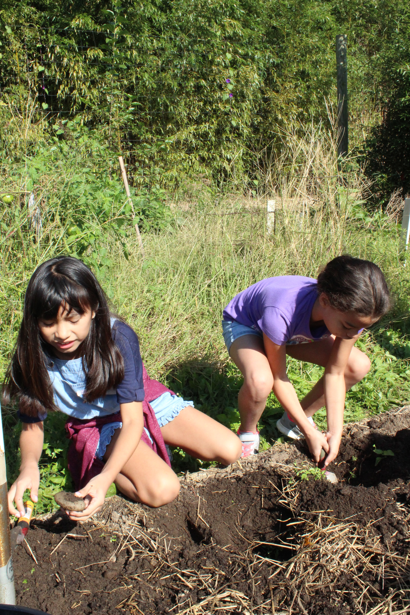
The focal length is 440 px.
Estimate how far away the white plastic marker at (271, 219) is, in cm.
447.3
